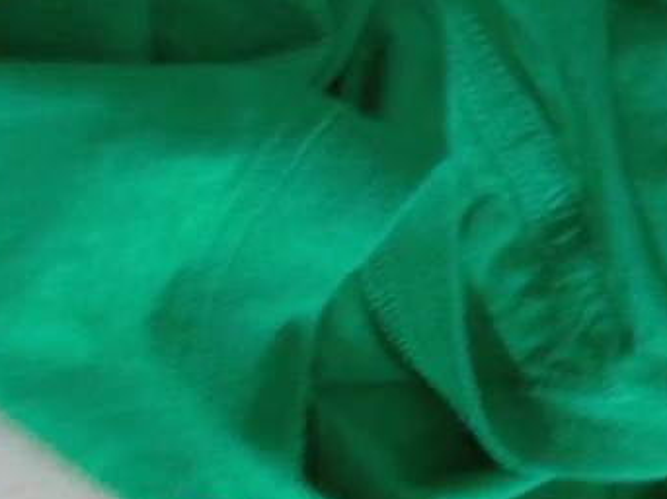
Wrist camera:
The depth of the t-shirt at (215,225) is 13.2cm.
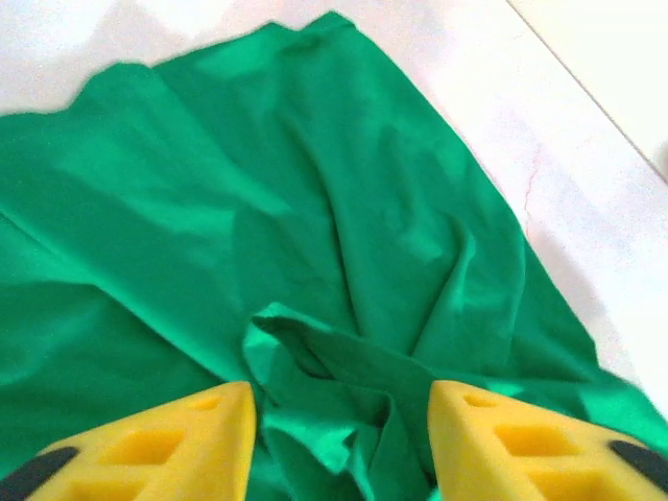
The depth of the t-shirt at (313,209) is 27.4cm.
